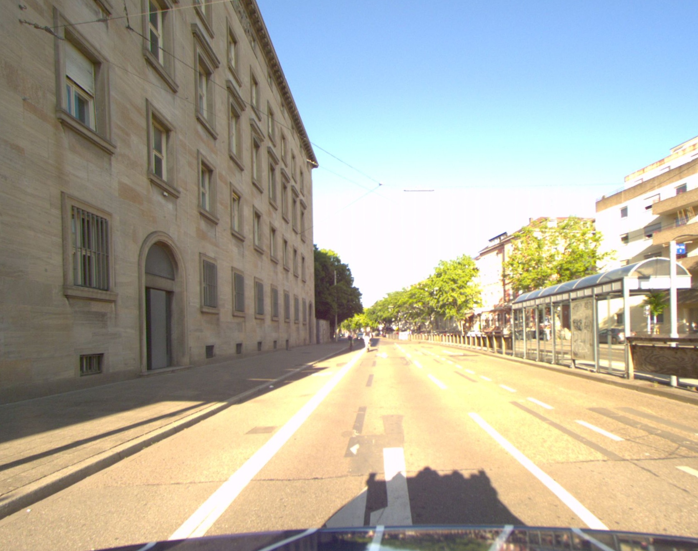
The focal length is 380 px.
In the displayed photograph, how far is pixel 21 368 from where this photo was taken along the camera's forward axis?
26.9 feet

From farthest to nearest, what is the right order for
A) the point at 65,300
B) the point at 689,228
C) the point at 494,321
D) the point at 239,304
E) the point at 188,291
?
the point at 494,321 → the point at 689,228 → the point at 239,304 → the point at 188,291 → the point at 65,300

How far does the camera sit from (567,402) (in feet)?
24.3

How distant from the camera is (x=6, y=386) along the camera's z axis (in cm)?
787

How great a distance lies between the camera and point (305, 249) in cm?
3833

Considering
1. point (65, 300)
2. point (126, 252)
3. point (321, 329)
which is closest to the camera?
point (65, 300)

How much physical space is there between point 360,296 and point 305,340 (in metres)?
34.5

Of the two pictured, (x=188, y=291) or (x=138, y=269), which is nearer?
(x=138, y=269)

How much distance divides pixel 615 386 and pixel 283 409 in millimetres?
7881

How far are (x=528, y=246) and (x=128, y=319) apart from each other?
45791 mm

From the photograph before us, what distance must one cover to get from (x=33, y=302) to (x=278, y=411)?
5.70m

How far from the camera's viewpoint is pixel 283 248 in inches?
1174

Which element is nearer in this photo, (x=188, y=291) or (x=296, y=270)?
(x=188, y=291)

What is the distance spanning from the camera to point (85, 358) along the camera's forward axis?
9885 mm

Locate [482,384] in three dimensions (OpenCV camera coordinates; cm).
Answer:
(392, 316, 1048)

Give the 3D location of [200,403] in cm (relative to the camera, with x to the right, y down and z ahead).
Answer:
(-341, 298, 877)

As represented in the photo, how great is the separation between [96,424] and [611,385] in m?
11.1

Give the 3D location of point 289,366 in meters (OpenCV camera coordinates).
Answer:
(-2.68, 4.20, 17.28)

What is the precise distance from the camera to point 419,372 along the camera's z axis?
13945 millimetres

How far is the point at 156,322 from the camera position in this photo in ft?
44.0

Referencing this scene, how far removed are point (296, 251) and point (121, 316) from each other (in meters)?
23.8

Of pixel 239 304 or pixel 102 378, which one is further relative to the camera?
pixel 239 304

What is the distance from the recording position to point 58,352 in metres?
9.16
